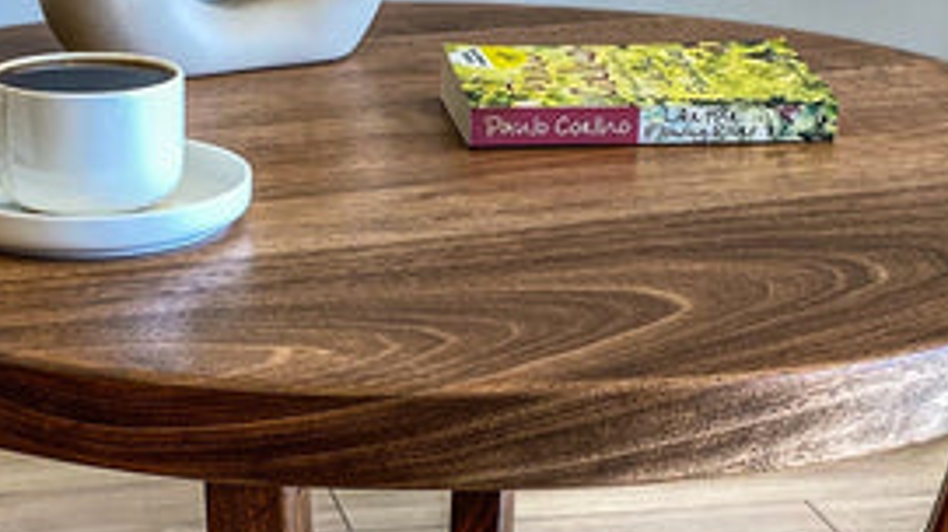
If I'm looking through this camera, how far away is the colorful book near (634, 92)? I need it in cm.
182.2
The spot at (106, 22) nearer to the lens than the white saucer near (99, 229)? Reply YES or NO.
NO
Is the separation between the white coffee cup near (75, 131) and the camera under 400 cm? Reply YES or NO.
YES
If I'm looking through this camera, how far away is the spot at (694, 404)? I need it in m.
1.492
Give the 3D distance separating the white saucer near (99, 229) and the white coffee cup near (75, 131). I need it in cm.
4.4
